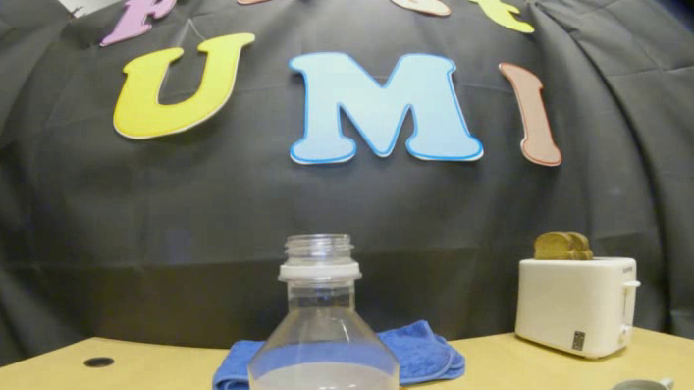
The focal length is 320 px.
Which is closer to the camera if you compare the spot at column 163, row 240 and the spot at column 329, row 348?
spot at column 329, row 348
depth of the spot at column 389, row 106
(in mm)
615
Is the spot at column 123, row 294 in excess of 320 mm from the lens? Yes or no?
Yes.
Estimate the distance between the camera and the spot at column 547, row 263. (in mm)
464
